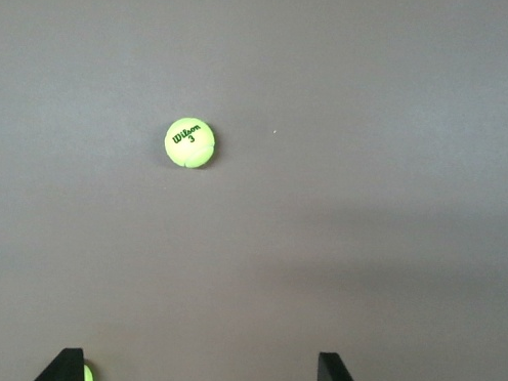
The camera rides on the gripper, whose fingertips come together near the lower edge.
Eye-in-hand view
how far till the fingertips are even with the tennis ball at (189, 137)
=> roughly 37.7 cm
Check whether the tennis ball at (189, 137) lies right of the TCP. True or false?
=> false
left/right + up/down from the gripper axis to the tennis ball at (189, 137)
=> left 3.9 cm; up 14.5 cm
